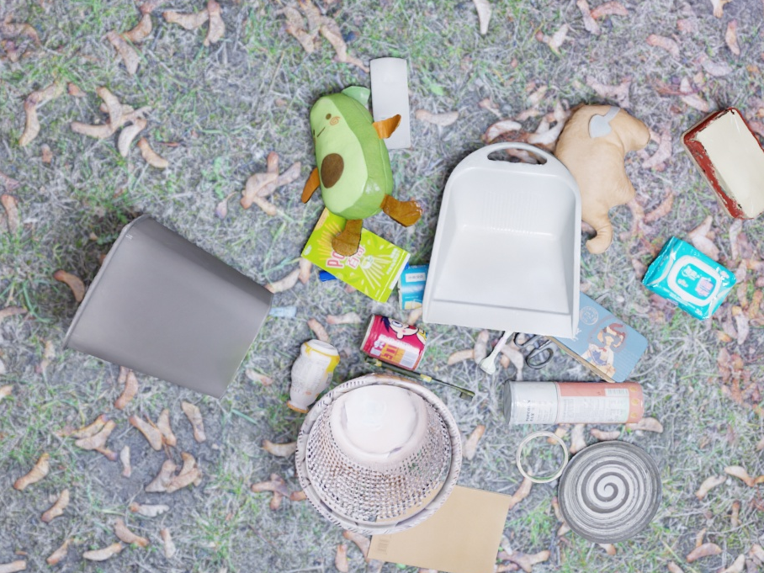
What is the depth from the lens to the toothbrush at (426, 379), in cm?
123.2
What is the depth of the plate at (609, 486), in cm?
128.6
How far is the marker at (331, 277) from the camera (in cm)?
116.9
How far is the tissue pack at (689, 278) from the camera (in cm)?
124.3
